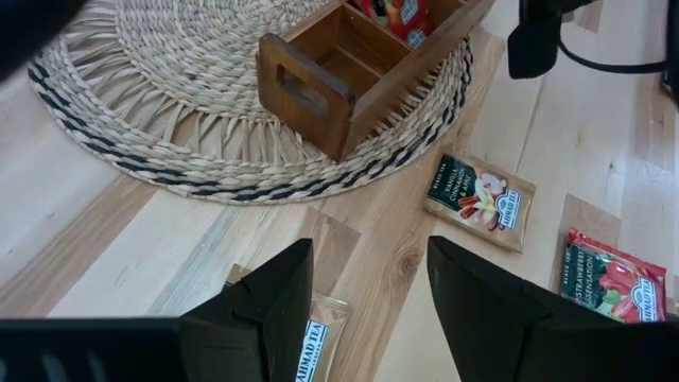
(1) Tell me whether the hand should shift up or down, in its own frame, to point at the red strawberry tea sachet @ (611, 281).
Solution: down
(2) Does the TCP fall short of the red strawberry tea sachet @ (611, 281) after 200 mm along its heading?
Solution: no
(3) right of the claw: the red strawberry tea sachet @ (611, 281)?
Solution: yes
